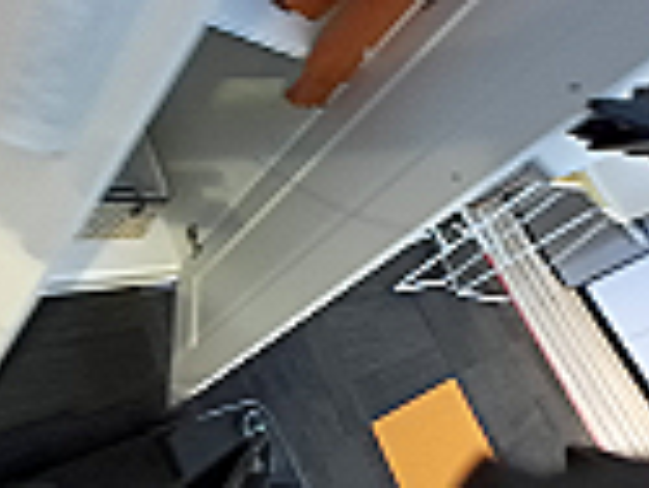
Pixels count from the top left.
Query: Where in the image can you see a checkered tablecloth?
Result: I don't see any checkered tablecloth in this image.
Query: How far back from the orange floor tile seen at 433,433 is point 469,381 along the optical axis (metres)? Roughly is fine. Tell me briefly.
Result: By about 0.3 meters.
